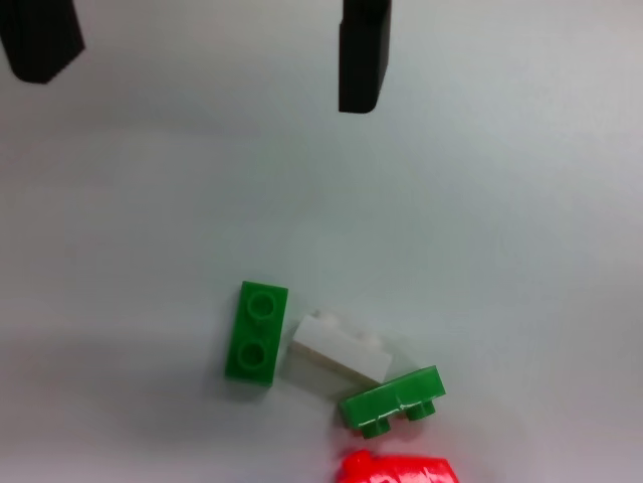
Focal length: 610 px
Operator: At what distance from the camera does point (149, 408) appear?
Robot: approx. 19.1 centimetres
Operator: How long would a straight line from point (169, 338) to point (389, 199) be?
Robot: approx. 8.9 centimetres
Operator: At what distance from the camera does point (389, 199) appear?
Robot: approx. 21.9 centimetres
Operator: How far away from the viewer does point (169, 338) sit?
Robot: approx. 19.8 centimetres
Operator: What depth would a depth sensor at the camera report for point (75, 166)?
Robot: approx. 20.8 centimetres
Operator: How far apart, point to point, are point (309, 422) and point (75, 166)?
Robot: approx. 11.5 centimetres
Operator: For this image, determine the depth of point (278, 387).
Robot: approx. 19.8 centimetres
